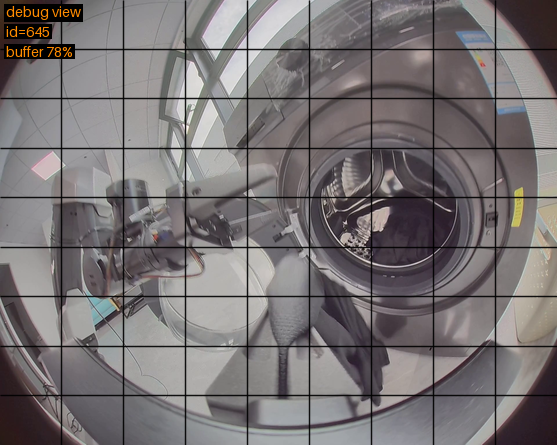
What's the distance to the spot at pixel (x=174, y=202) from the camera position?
11.2 cm
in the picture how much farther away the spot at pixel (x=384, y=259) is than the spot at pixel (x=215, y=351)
8.3 cm
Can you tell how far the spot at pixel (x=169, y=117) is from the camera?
193.3 cm
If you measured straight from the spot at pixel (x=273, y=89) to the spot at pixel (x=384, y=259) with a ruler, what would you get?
47.0 cm
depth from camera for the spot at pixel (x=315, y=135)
23.2 cm
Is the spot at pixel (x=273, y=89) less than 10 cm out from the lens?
no
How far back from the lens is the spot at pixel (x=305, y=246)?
39.3 cm
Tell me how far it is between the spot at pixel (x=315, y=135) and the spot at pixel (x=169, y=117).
311.8 cm
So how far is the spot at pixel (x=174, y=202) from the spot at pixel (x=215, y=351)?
35.9 cm
